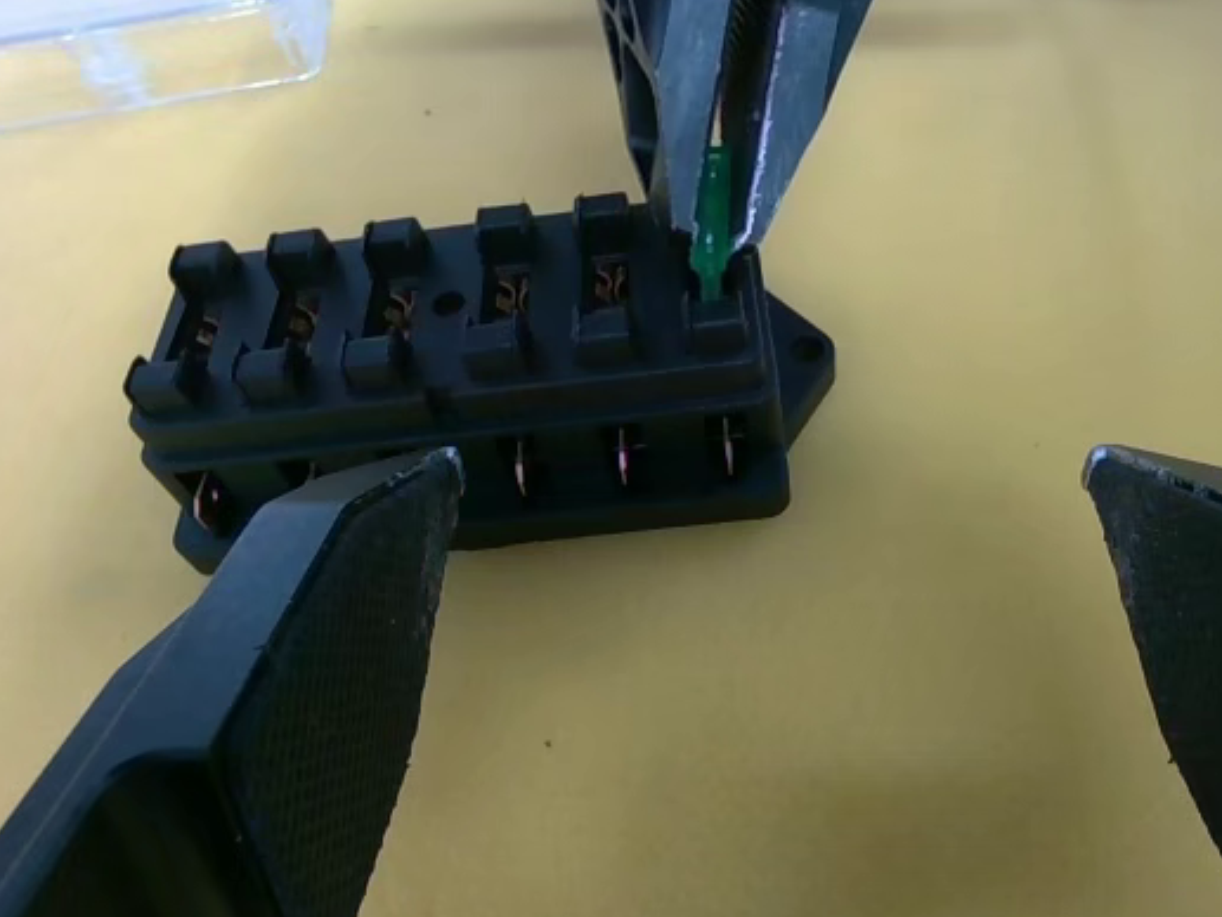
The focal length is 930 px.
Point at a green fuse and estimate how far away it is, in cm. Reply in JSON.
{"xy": [715, 204], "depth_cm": 11.9}
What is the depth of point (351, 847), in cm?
7.3
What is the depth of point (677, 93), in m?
0.113
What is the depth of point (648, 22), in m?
0.115
